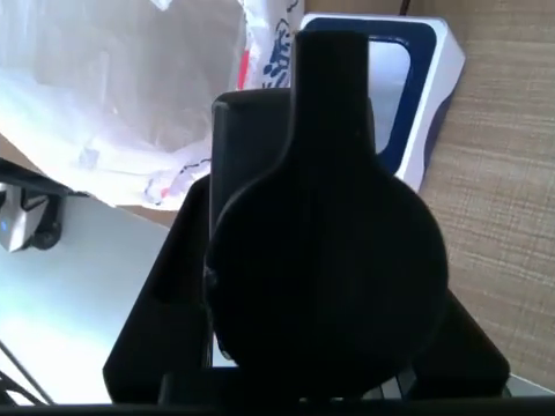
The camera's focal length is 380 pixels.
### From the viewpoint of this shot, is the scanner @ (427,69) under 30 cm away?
Yes

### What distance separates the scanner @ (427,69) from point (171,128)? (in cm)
26.3 cm

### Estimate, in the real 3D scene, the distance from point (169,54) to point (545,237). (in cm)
37.5 cm

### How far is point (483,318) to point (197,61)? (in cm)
34.3 cm

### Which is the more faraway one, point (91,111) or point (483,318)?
Point (91,111)

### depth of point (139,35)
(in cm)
40.6 cm

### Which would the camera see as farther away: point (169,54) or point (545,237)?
Point (169,54)

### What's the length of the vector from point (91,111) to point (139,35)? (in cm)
11.3 cm

